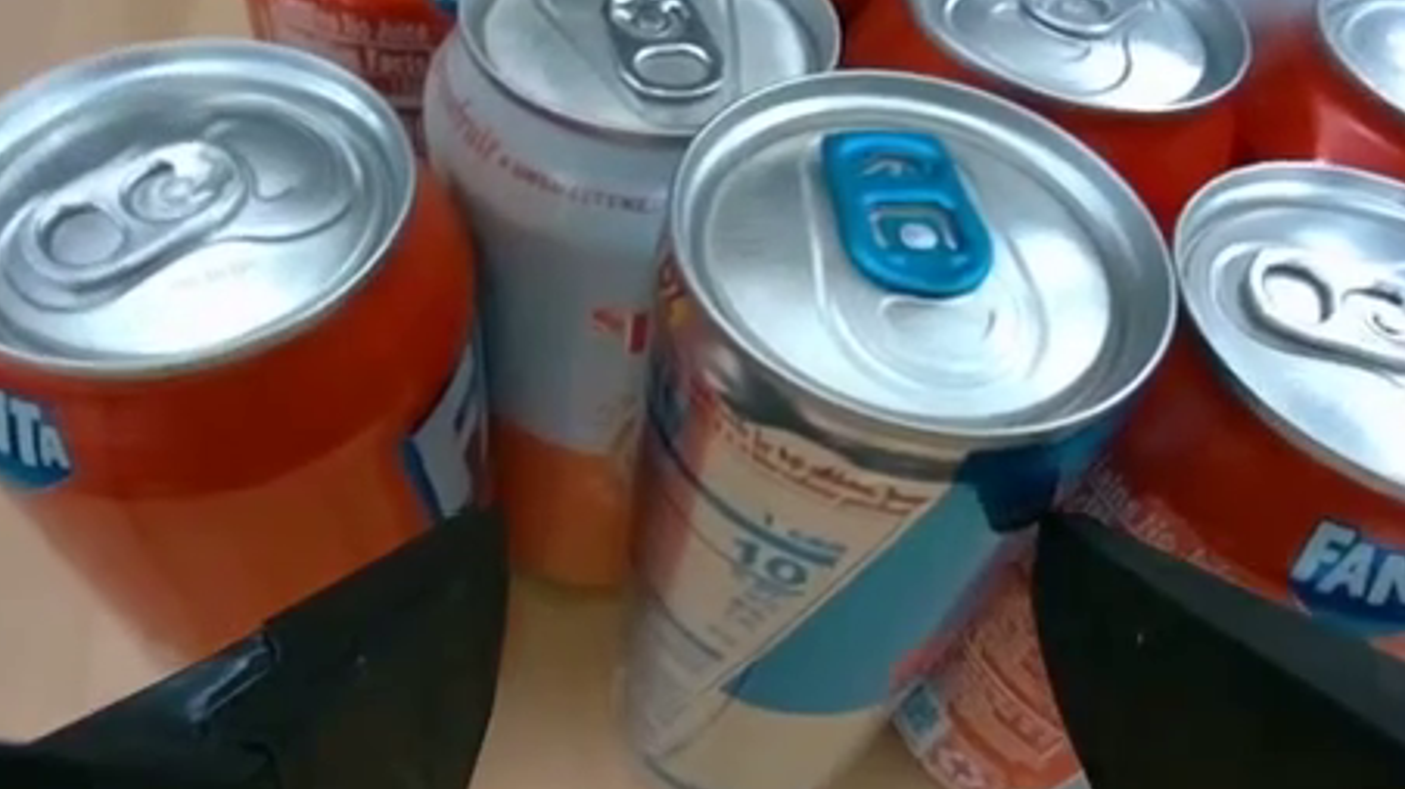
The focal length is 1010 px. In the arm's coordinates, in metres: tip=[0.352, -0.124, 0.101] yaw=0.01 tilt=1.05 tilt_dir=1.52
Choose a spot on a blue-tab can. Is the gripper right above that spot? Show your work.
Blue-tab can: pixel (921, 268)
Spot straight below the gripper: (742, 560)
Error right in the image ~ 0.015 m
Error up in the image ~ 0.018 m
Image right, in the arm's axes = (cos(yaw), sin(yaw)) = (cos(0.01), sin(0.01)) = (1.000, 0.010)
Image up, in the arm's axes = (-sin(yaw), cos(yaw)) = (-0.010, 1.000)
Move = error right * image right + error up * image up = 0.015 * (1.000, 0.010) + 0.018 * (-0.010, 1.000) = (0.015, 0.018) m
Target = tip + move = (0.352, -0.124) + (0.015, 0.018) = (0.367, -0.106) m
Length of the move = sqrt(0.015**2 + 0.018**2) = 0.023 m
Lined up (within 0.02 m)? 0.023 >= 0.02, so no
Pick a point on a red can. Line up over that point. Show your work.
Red can: pixel (1045, 7)
Spot straight below the gripper: (742, 560)
Error right in the image ~ 0.052 m
Error up in the image ~ 0.091 m
Image right, in the arm's axes = (cos(yaw), sin(yaw)) = (cos(0.01), sin(0.01)) = (1.000, 0.010)
Image up, in the arm's axes = (-sin(yaw), cos(yaw)) = (-0.010, 1.000)
Move = error right * image right + error up * image up = 0.052 * (1.000, 0.010) + 0.091 * (-0.010, 1.000) = (0.051, 0.092) m
Target = tip + move = (0.352, -0.124) + (0.051, 0.092) = (0.403, -0.032) m
Length of the move = sqrt(0.051**2 + 0.092**2) = 0.105 m
Already lined up (within 0.02 m)? 0.105 >= 0.02, so no
